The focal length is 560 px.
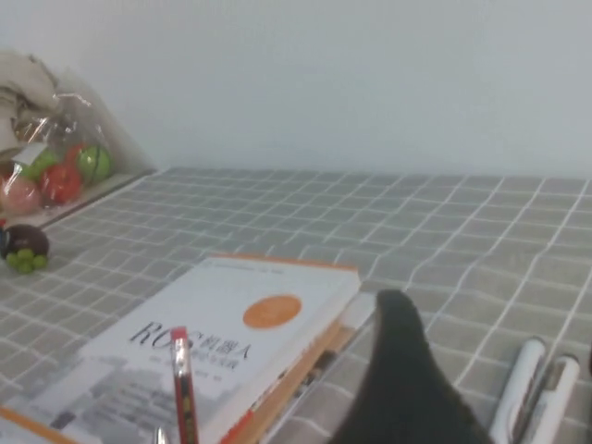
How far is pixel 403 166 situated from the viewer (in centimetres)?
80.5

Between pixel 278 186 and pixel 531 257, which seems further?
pixel 278 186

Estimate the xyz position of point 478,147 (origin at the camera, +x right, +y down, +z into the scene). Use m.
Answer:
(0.243, -0.103, 0.719)

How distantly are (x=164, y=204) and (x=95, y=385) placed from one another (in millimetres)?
528

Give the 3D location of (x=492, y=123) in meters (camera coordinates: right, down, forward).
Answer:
(0.250, -0.128, 0.690)

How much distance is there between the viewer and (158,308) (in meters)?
0.522

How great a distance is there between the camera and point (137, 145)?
1.189m

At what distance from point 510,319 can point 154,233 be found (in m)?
0.528

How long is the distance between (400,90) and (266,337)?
442mm

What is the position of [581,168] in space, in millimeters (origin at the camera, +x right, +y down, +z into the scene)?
(340, -69, 654)

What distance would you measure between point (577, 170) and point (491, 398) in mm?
384

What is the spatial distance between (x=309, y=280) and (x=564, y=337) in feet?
0.677

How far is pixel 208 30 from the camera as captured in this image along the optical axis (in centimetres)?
90.6

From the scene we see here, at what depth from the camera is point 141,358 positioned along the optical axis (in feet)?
1.476

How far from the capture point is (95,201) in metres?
1.051

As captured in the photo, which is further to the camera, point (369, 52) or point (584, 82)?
point (369, 52)

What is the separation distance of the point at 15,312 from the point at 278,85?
0.491 m

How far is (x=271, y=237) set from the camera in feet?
2.337

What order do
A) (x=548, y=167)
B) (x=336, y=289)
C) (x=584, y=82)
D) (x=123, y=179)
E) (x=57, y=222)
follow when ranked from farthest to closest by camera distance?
1. (x=123, y=179)
2. (x=57, y=222)
3. (x=548, y=167)
4. (x=584, y=82)
5. (x=336, y=289)

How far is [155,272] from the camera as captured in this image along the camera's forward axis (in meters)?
0.695

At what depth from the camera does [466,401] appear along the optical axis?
0.386m

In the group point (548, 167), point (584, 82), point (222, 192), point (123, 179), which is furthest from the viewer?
point (123, 179)

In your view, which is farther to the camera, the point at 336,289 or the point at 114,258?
the point at 114,258
